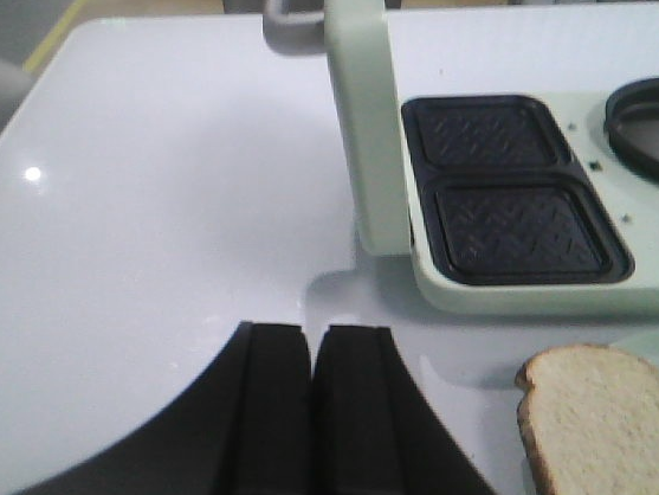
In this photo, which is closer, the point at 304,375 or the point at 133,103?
the point at 304,375

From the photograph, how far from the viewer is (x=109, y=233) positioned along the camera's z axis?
0.536 metres

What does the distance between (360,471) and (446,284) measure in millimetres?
335

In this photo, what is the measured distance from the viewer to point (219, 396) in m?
0.088

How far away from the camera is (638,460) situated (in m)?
0.343

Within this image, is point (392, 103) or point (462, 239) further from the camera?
point (462, 239)

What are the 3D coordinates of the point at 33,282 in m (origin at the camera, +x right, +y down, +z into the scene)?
(-0.252, 0.030, 0.492)

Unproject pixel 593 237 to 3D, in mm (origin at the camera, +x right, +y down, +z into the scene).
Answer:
(196, -8, 438)

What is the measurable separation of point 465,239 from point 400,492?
379 mm

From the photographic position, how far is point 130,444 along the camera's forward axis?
0.076 m

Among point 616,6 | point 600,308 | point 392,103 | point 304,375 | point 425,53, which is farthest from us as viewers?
point 616,6

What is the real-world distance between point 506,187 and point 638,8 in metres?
0.593

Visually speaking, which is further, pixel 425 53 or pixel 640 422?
pixel 425 53

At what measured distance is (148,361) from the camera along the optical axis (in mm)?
434

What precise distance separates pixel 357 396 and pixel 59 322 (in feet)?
1.414

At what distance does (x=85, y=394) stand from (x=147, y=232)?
0.170 metres

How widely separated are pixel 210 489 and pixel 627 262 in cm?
41.5

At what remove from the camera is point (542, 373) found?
0.376 metres

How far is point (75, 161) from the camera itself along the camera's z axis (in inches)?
24.26

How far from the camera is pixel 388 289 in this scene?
1.574 ft

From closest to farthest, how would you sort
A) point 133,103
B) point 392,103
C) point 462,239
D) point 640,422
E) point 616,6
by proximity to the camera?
point 392,103 < point 640,422 < point 462,239 < point 133,103 < point 616,6

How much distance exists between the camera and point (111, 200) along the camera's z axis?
56.9 centimetres

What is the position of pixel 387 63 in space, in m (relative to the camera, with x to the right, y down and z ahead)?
(0.028, -0.089, 0.280)
